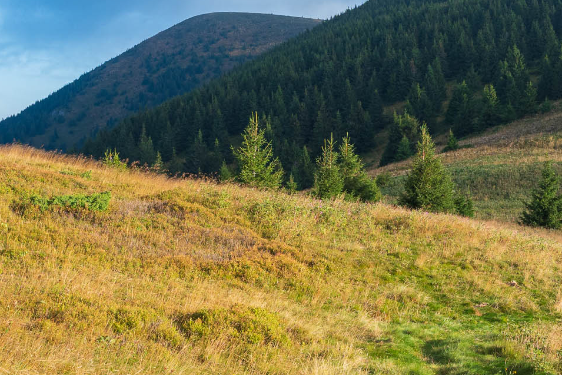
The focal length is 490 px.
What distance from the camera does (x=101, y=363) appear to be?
6472 millimetres

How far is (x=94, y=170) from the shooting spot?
1879cm

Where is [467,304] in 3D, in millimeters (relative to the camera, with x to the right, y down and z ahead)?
(4272, 2676, 10911)

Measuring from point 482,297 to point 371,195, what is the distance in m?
19.7

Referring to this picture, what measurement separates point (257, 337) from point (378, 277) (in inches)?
195

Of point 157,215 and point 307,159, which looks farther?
point 307,159

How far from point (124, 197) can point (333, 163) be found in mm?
23190

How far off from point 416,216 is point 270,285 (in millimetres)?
8144

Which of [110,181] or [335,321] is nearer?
[335,321]

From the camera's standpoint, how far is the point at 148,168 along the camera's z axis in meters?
22.4

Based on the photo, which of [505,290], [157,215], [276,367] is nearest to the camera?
[276,367]

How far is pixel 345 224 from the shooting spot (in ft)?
51.3

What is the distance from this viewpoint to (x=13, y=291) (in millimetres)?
8223

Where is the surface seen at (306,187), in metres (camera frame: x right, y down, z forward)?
(4.25, -0.11, 74.65)

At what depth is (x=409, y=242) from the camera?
1471cm

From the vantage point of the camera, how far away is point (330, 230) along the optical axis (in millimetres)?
14942

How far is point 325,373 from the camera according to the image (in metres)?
6.99

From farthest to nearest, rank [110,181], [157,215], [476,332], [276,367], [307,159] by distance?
[307,159]
[110,181]
[157,215]
[476,332]
[276,367]

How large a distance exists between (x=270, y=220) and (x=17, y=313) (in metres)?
7.71

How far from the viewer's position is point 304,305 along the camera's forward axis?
10056mm

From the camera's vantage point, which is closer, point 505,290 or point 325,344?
point 325,344

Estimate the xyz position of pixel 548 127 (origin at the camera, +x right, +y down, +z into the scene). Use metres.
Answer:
(41.11, -8.93, 68.49)

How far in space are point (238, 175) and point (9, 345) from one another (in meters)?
33.7
